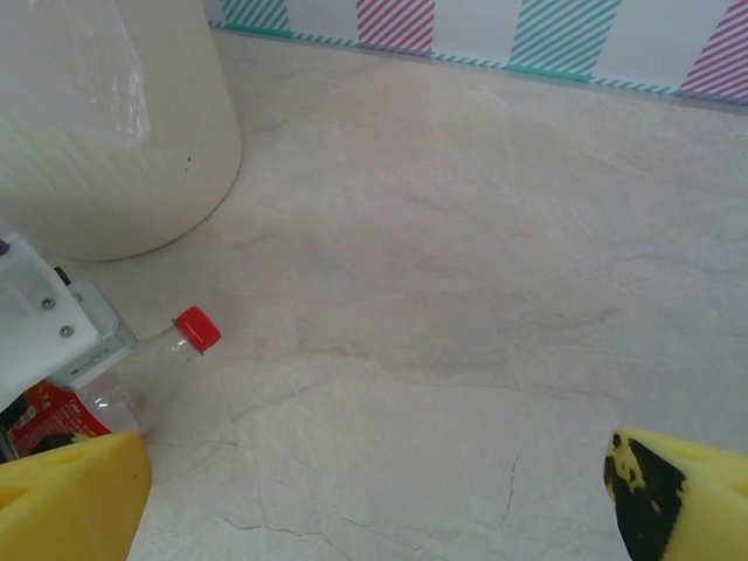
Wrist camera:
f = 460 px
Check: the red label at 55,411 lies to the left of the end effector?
Yes.

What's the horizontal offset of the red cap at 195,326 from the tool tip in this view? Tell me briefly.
That's 0.121m left.

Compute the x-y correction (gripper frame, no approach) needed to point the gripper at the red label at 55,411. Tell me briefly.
The gripper should go 0.181m left and 0.109m down.

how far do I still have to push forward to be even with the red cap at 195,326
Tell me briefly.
About 0.200m.

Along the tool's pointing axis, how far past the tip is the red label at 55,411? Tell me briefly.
Roughly 0.131m.

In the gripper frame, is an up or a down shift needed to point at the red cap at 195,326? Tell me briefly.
Shift down.

